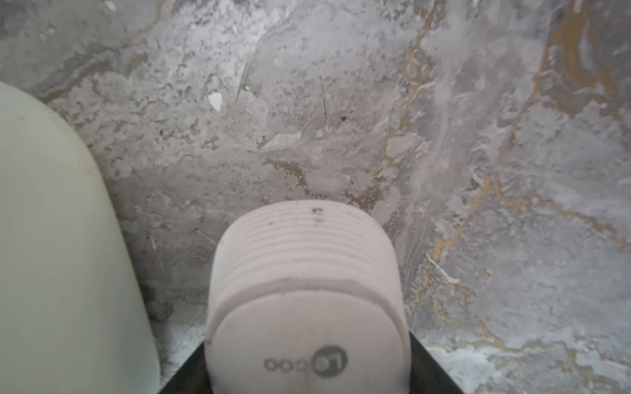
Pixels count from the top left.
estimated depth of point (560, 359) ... 4 in
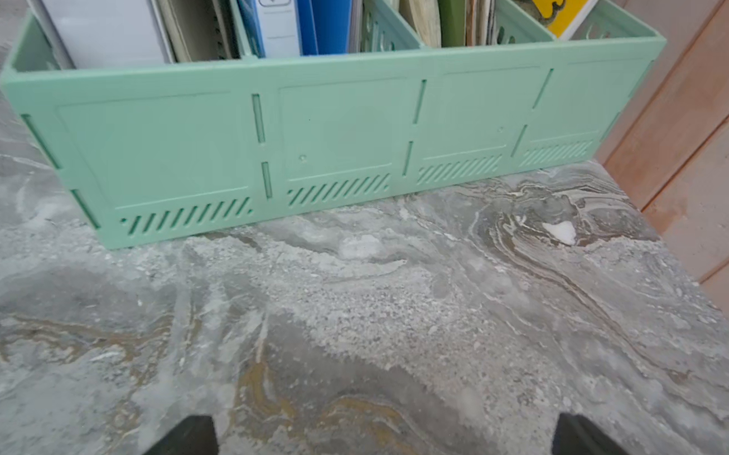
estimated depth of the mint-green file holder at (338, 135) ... 7 in
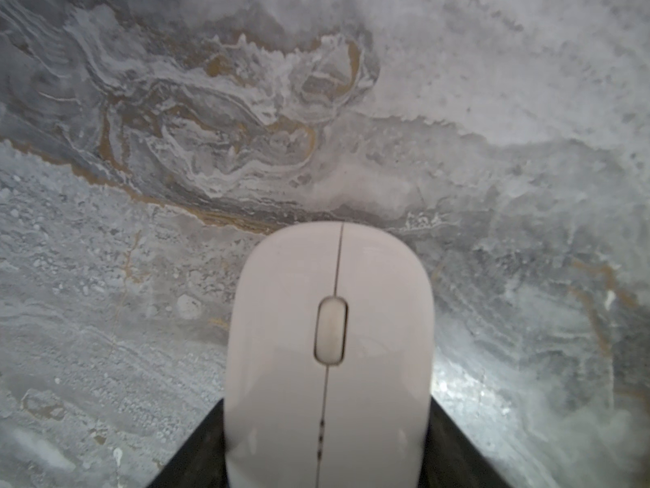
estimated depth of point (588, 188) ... 4 in
